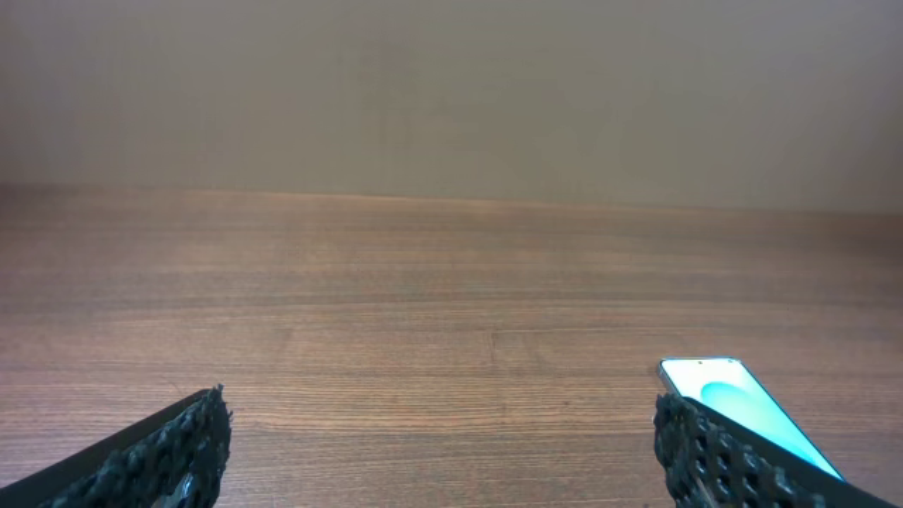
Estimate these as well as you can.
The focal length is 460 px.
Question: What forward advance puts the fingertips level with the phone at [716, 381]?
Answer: 19.7cm

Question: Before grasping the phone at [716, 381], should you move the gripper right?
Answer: yes

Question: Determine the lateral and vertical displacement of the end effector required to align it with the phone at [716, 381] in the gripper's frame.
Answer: 20.0cm right, then 16.6cm down

